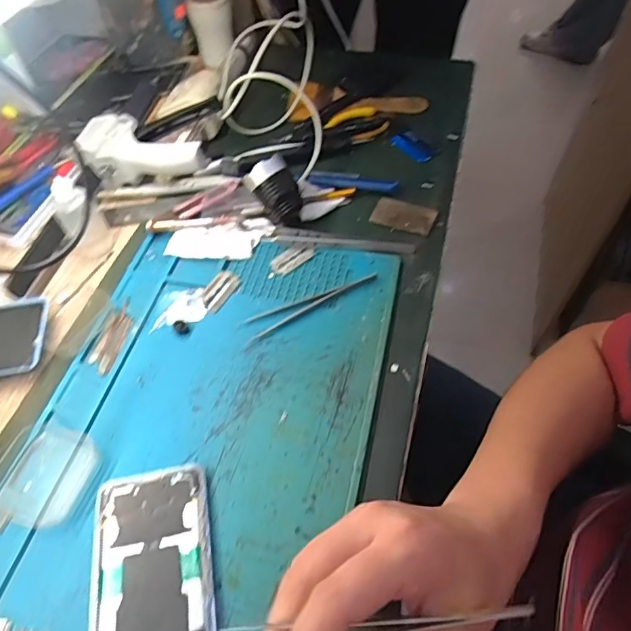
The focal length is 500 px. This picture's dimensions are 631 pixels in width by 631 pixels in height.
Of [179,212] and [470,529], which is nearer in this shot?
[470,529]

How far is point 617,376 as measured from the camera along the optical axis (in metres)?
0.373

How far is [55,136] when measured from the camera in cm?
58.0

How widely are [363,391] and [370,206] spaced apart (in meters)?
0.205

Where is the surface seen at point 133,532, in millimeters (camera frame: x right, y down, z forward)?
(-119, 142, 325)

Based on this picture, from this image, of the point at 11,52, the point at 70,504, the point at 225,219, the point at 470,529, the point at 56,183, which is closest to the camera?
the point at 470,529

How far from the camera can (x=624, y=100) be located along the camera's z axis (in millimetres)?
1315

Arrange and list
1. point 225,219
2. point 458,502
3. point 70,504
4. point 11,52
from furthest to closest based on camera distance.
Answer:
point 11,52 > point 225,219 > point 70,504 > point 458,502

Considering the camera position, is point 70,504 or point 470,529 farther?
point 70,504

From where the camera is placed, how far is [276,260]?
0.465m

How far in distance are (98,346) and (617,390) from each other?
0.416 m

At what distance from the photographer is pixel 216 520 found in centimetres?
33.6

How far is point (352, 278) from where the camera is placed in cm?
44.9

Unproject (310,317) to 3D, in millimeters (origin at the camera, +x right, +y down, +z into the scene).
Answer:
(-4, 2, 425)

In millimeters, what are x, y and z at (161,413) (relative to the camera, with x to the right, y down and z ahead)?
(-119, 76, 384)

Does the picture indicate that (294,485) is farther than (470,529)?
Yes

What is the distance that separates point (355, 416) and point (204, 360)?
0.431ft

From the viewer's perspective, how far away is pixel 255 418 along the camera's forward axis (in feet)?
1.239

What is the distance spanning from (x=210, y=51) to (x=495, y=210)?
4.392 ft

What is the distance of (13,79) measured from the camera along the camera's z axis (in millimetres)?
565

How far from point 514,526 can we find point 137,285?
14.06 inches

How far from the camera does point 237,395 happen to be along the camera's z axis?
0.388m

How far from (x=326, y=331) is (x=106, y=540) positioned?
0.218 metres
